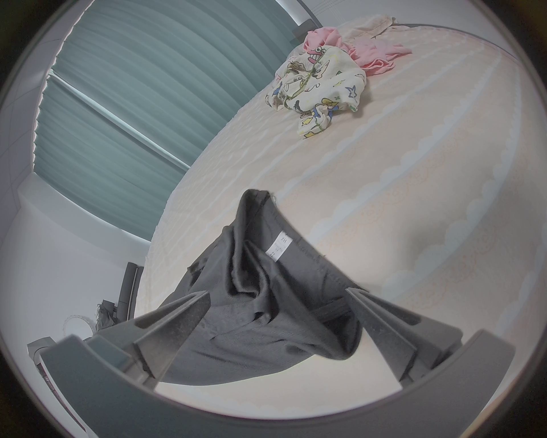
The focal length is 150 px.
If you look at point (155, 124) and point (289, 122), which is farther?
point (155, 124)

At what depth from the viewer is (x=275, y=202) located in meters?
0.199

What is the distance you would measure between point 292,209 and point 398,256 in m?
0.118

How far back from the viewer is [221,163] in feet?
1.557

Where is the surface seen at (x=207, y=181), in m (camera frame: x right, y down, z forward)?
(-0.230, -0.133, 0.485)

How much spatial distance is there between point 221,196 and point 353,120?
0.299 meters

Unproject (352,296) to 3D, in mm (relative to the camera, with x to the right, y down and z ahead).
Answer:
(49, 47, 77)

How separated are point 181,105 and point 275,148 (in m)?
1.435

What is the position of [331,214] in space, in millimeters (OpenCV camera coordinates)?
(57, -4, 138)

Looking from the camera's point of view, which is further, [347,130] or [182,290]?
[182,290]

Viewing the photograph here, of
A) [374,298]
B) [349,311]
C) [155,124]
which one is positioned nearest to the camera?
[374,298]

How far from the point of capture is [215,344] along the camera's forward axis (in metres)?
0.144

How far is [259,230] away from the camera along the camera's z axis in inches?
7.19

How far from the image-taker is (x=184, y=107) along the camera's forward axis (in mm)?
1027

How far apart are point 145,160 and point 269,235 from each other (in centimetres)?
185.4

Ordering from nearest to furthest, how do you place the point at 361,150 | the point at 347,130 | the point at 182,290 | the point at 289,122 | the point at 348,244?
the point at 348,244 → the point at 361,150 → the point at 347,130 → the point at 182,290 → the point at 289,122

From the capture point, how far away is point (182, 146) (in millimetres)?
1274

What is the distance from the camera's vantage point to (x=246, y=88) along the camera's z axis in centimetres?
106.2

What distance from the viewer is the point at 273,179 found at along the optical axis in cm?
22.6

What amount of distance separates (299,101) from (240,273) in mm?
302

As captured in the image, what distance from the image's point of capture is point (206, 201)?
1.297 ft

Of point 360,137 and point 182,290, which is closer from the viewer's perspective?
point 360,137

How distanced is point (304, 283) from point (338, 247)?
4.4cm
